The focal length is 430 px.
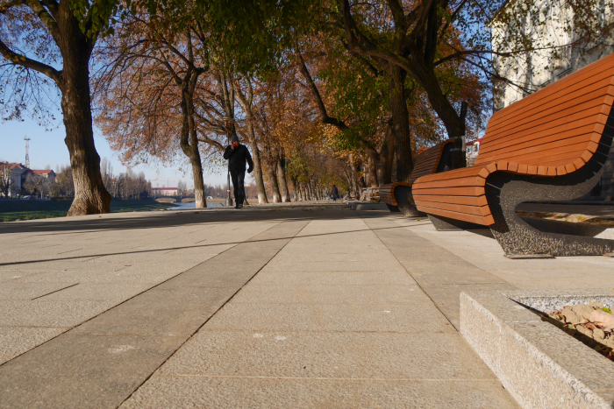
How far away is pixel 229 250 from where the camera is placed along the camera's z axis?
200 inches

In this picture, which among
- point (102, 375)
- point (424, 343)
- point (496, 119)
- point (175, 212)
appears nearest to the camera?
point (102, 375)

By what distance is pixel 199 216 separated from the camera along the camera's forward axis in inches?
481

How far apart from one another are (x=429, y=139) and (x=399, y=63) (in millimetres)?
17927

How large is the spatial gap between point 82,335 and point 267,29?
10.1 metres

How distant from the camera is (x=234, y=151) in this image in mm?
14922

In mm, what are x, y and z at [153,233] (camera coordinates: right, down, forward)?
(-2600, 492, 7352)

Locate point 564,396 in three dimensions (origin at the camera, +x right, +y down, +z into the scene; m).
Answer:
(0.67, 0.50, 1.13)

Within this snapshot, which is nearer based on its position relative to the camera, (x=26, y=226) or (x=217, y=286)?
(x=217, y=286)

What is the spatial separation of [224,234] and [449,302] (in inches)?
193

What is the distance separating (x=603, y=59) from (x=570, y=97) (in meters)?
0.38

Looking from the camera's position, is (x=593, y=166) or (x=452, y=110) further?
(x=452, y=110)

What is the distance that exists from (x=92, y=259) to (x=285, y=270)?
215 centimetres

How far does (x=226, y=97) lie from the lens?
76.8 ft

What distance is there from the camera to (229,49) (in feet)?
32.2

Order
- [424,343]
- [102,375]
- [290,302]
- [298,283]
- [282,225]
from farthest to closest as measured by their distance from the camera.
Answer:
[282,225], [298,283], [290,302], [424,343], [102,375]

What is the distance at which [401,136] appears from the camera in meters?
12.5

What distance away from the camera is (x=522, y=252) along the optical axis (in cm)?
396

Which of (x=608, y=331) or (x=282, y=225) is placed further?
(x=282, y=225)

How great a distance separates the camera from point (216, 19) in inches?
347

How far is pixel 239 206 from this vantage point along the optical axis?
57.4 feet

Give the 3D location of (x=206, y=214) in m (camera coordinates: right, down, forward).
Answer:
(-3.17, 0.30, 13.64)

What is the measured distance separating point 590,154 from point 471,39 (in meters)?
12.9
